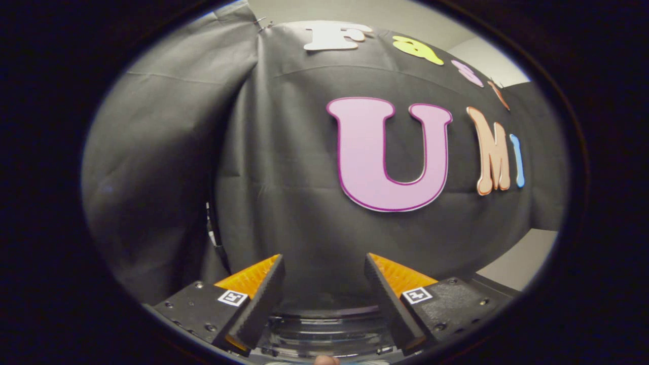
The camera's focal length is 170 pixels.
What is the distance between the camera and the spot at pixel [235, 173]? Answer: Approximately 28.5 cm
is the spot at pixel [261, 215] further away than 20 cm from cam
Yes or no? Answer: Yes
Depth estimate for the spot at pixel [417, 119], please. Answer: Approximately 31.7 cm
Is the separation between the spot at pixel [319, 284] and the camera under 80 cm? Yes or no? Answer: Yes
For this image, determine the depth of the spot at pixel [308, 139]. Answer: Approximately 34.5 cm
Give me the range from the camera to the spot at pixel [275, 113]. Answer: Approximately 33.8 cm
